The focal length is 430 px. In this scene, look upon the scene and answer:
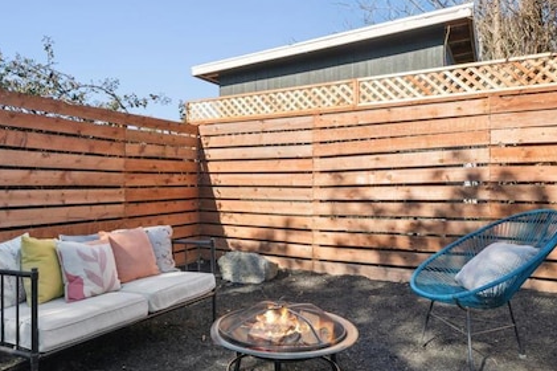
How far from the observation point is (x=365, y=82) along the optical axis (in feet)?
16.9

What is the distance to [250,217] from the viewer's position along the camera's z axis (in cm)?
581

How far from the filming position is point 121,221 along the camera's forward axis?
476 cm

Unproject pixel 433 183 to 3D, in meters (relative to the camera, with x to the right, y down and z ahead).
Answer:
(1.68, -0.03, 4.69)

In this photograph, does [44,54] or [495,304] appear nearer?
[495,304]

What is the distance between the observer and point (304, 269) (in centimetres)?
545

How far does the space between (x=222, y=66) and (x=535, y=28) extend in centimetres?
503

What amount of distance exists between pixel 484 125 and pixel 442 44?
7.68 feet

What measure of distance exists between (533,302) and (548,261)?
1.62 ft

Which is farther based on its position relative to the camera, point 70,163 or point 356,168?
point 356,168

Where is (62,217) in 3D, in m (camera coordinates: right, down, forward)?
(-2.12, 0.31, 4.11)

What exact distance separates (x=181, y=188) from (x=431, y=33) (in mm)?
4275

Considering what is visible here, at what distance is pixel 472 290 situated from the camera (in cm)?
258

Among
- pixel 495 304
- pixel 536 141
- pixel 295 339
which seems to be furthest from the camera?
pixel 536 141

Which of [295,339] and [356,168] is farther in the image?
[356,168]

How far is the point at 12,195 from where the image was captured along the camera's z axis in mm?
3661

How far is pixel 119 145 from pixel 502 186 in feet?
13.4

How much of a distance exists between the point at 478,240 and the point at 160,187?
365 centimetres

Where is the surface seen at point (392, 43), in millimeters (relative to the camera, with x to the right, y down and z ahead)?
(1759, -2216, 6564)

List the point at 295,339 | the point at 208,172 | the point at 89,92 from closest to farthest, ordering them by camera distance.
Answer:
the point at 295,339, the point at 89,92, the point at 208,172

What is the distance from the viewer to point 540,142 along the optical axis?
13.8ft

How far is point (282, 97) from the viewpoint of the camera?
567cm

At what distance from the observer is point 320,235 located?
17.5 ft
